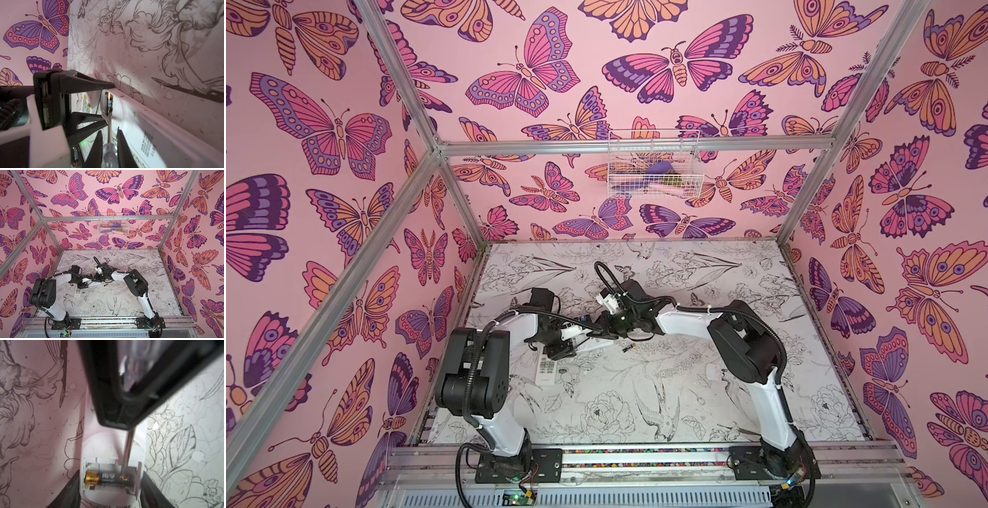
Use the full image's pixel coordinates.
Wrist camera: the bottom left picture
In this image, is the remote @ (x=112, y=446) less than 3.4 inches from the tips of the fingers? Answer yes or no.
Yes
